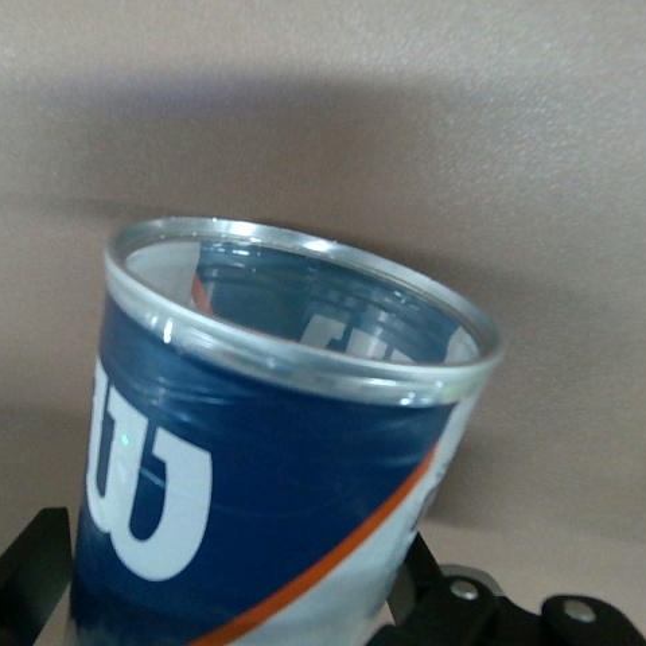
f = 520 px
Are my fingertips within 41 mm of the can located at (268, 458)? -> No.
